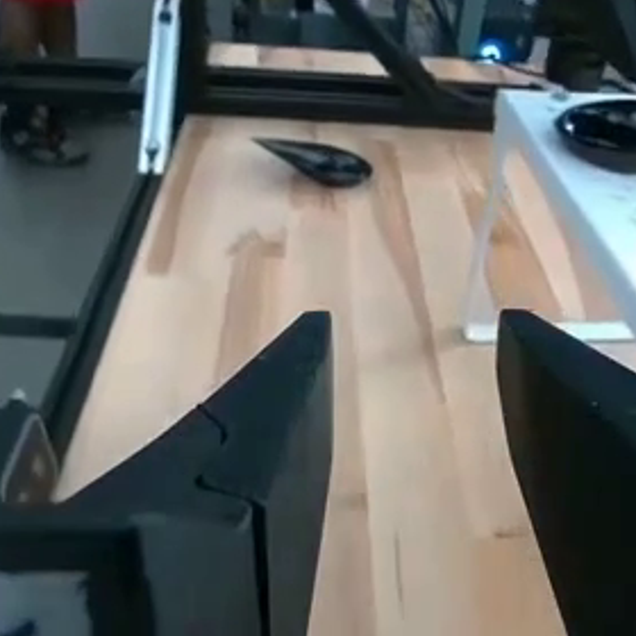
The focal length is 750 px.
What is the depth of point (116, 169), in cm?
215.0
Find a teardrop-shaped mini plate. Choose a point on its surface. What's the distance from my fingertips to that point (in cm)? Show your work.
Where the fingertips would meet: pixel (436, 351), depth ≈ 10.9 cm
Teardrop-shaped mini plate: pixel (323, 162), depth ≈ 57.8 cm
Forward = object depth - fingertip depth = 57.8 - 10.9 = 46.9 cm
Right of the fingertips ≈ -4.2 cm
Down from the fingertips ≈ -6.7 cm
Straight-line distance = sqrt(forward^2 + right^2 + down^2) = sqrt(46.9^2 + (-4.2)^2 + (-6.7)^2) = 47.6 cm
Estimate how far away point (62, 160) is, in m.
2.15
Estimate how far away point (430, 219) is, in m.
0.55
